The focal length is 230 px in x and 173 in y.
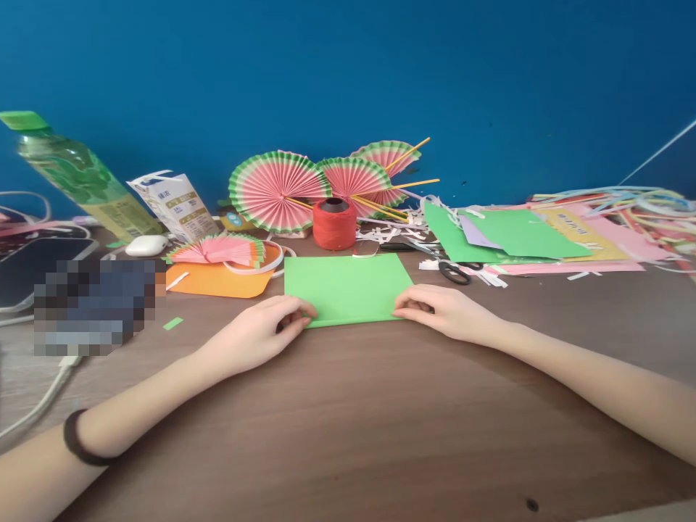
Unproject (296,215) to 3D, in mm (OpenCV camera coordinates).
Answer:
(-82, -95, 367)

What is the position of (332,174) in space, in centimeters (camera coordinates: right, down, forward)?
(-2.3, -16.8, 34.1)

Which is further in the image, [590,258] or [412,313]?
[590,258]

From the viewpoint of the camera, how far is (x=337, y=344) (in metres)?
0.246

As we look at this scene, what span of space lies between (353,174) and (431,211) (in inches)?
6.92

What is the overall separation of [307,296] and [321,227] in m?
0.133

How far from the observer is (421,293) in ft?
0.838

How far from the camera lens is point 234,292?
11.54 inches

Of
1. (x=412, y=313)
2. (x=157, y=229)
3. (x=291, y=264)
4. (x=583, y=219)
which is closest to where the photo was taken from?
(x=412, y=313)

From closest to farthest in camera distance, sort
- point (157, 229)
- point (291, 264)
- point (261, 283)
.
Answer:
1. point (261, 283)
2. point (291, 264)
3. point (157, 229)

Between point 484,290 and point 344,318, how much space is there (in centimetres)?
20.1

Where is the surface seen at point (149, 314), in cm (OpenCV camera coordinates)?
(-24.9, 8.9, 28.7)

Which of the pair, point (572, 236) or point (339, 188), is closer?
point (339, 188)

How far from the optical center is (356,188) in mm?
364

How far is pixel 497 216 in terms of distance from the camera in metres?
0.450

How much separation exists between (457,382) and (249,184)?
0.397 metres

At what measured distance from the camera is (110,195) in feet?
1.021

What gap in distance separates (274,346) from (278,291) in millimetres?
104

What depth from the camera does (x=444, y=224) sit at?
41.8 centimetres

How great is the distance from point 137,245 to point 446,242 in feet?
1.558

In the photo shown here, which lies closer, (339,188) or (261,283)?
(261,283)

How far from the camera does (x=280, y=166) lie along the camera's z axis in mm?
318

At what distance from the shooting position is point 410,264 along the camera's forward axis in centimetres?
35.6
